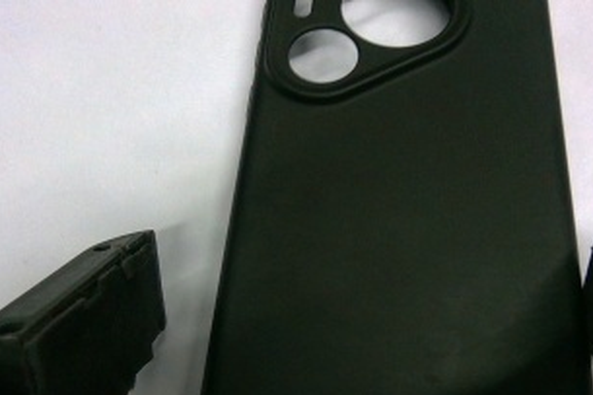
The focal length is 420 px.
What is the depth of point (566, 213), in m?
0.085
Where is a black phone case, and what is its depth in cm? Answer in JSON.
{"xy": [397, 357], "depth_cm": 7.9}
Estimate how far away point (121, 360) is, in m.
0.073
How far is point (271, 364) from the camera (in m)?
0.080
